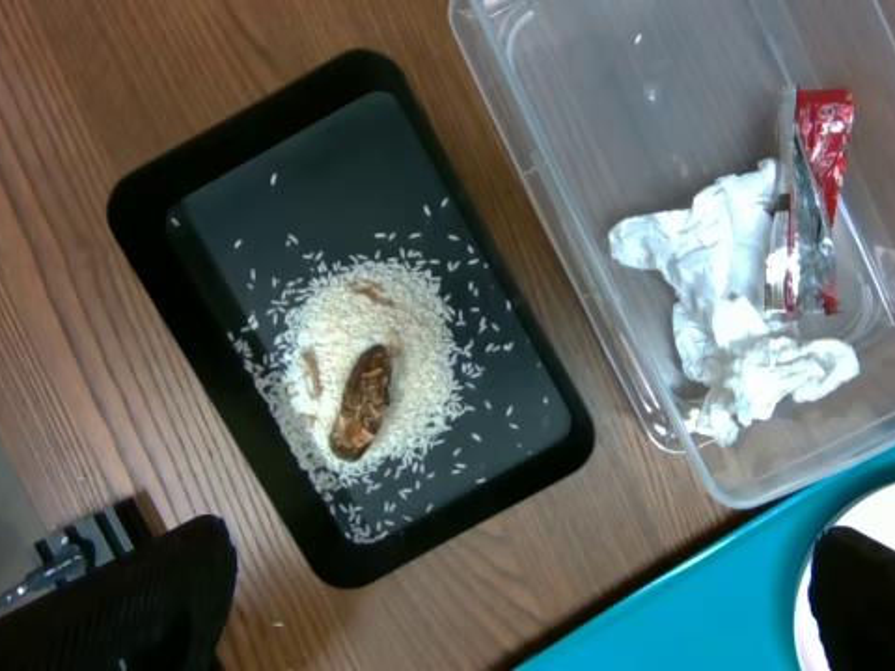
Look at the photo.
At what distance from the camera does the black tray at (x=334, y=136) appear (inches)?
Approx. 14.5 in
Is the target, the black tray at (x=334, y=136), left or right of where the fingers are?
Left
